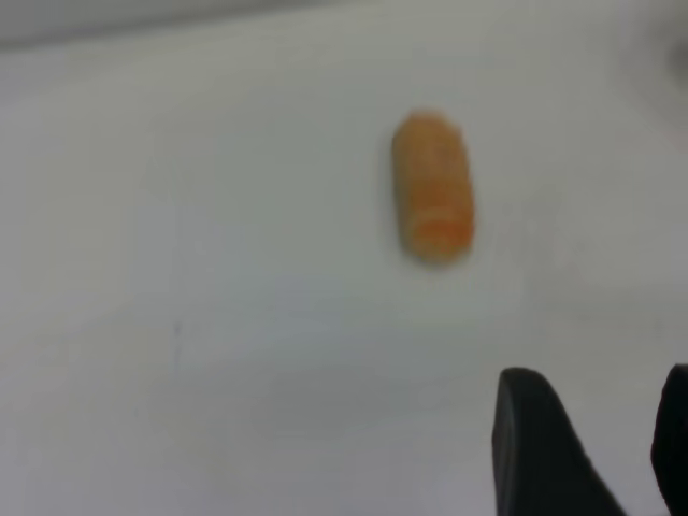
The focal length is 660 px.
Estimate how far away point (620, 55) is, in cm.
67.1
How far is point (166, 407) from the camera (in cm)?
46.7
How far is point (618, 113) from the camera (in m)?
0.625
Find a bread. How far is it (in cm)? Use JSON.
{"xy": [433, 184], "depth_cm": 52.7}
